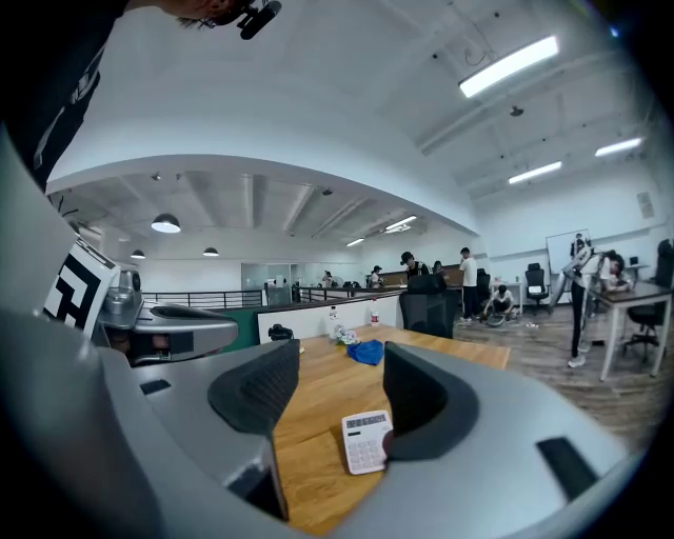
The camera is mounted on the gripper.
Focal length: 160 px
Check if the spot at <281, 207> is closer to camera than the spot at <295, 312>.
No.
If you measured from the camera, how much farther would the spot at <313, 171> be than the spot at <401, 410>?
Roughly 1.18 metres.
Of the spot at <351, 359> and the spot at <213, 288>, which one is farther from the camera?
The spot at <213, 288>.
